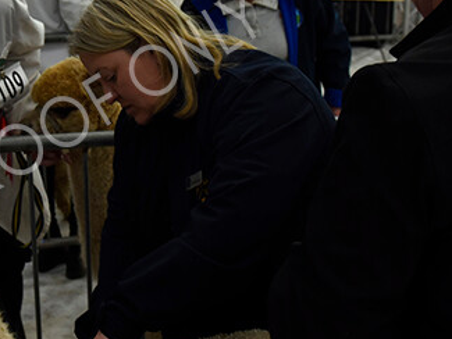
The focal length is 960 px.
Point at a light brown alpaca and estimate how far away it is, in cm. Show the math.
Position in the image: (96, 157)
Endpoints: (63, 60), (96, 277)
Apparent span = sqrt((96 - 63)^2 + (277 - 60)^2) = 219 px
Actual span ≈ 73.2 cm
Depth = focal length * actual span / apparent span = 960 * 73.2 / 219 = 320.9 cm
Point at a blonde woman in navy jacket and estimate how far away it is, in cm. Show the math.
Position in the image: (194, 174)
Endpoints: (191, 18), (191, 338)
Apparent span = 338 - 18 = 320 px
Actual span ≈ 70.5 cm
Depth = focal length * actual span / apparent span = 960 * 70.5 / 320 = 211.5 cm
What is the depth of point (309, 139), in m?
2.030
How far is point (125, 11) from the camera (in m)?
2.210
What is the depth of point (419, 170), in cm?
152.3
